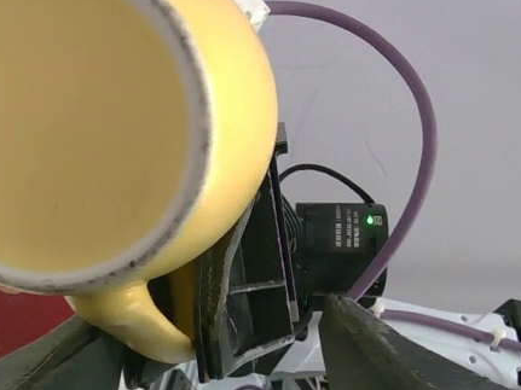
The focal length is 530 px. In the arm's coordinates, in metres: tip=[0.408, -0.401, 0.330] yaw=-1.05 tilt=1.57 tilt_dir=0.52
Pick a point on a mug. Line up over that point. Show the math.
Mug: pixel (71, 93)
Going straight down, the gripper lands at: (206, 312)
Gap right in the picture ≈ -0.081 m
Gap up in the picture ≈ -0.011 m (as if seen from straight overhead; perspective puts the point's pixel above the landing spot)
Picture right, in the arm's axes = (cos(yaw), sin(yaw)) = (cos(-1.05), sin(-1.05)) = (0.498, -0.867)
Picture up, in the arm's axes = (-sin(yaw), cos(yaw)) = (0.867, 0.498)
Move = gap right × picture right + gap up × picture up = -0.081 × (0.498, -0.867) + (-0.011) × (0.867, 0.498) = (-0.050, 0.065) m
Target = tip + move = (0.408, -0.401) + (-0.050, 0.065) = (0.358, -0.336) m
Distance to move = √((-0.050)² + 0.065²) = 0.082 m
Lined up already (within 0.02 m)? 0.082 ≥ 0.02, so no
